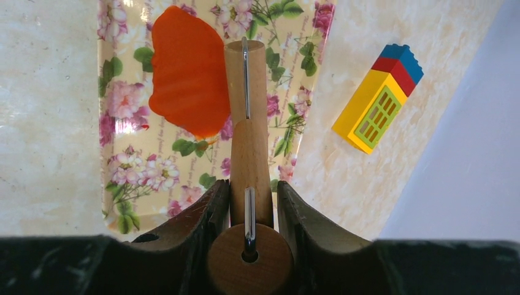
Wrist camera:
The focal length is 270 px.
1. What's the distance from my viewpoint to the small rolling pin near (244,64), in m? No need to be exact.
~0.18 m
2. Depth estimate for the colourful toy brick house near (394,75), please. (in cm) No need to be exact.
~34 cm
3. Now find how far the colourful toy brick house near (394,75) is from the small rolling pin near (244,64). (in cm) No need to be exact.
~24 cm
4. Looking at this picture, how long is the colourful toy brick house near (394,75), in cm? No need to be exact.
~14 cm
